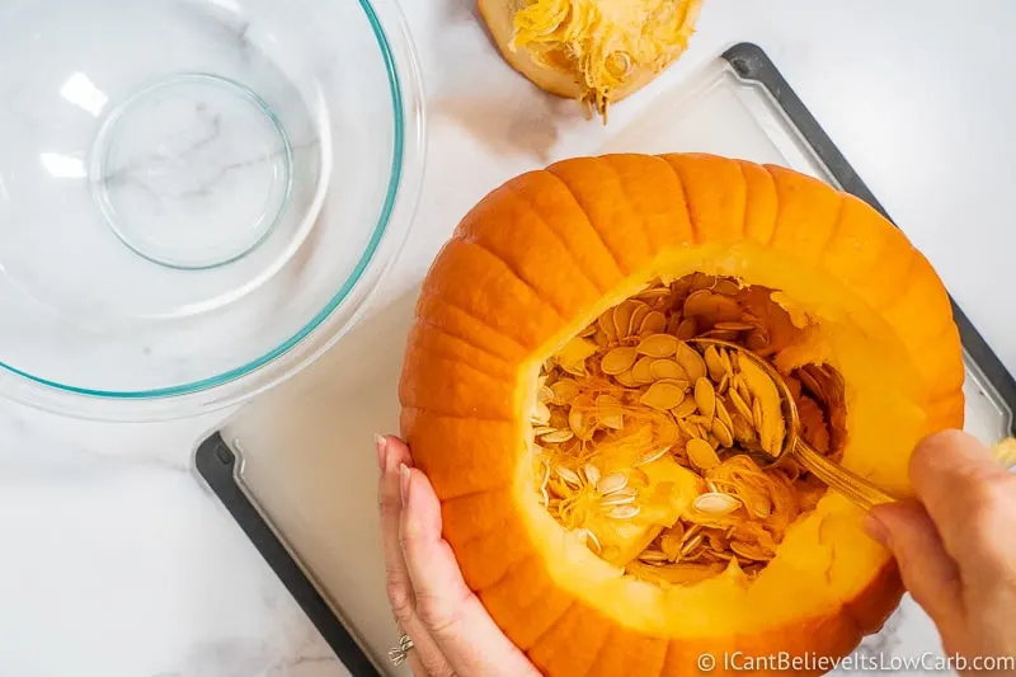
Between the metal spoon at (802, 447) and point (211, 286), which is further from where the shot was taken?

point (211, 286)

Ranking point (581, 182) and point (53, 132) by distance from the camera, which comes out farther?

point (53, 132)

What depth does the camera see point (650, 502) at? Report lengths in mm.

roughly 580 mm

How far is the metal spoon at (802, 447) to point (53, 132)? Report lengths in mm.

roughly 386 mm

Straight-line distance, point (211, 286) to point (581, 182)? Report lengths in mm.

roughly 213 mm

